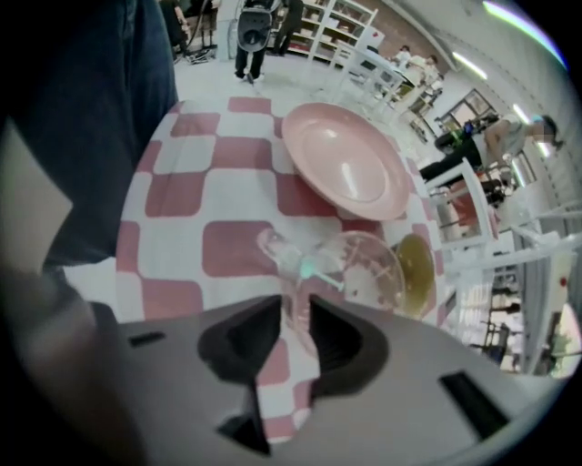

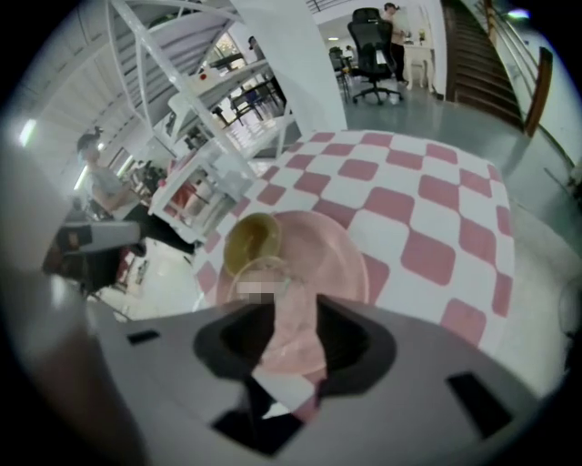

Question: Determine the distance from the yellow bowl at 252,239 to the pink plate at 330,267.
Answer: 15.7 cm

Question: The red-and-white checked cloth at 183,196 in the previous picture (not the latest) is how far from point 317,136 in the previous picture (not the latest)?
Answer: approx 22.8 cm

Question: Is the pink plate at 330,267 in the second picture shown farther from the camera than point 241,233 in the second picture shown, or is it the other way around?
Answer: The more distant is point 241,233 in the second picture shown.

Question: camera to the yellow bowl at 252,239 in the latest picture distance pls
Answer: Estimated at 26.2 cm.

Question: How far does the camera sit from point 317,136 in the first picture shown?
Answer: Roughly 21.3 cm.

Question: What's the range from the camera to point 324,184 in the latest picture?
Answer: The depth is 29.1 cm.

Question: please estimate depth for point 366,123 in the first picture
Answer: 23.3 cm or so.

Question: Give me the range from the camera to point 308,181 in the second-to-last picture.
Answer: Roughly 15.2 cm from the viewpoint.

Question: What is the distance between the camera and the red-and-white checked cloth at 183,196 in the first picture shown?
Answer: I'd say 13.9 cm.

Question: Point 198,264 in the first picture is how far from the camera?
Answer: Approximately 12.7 cm.

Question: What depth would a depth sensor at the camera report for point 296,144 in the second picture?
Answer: Roughly 44.2 cm.

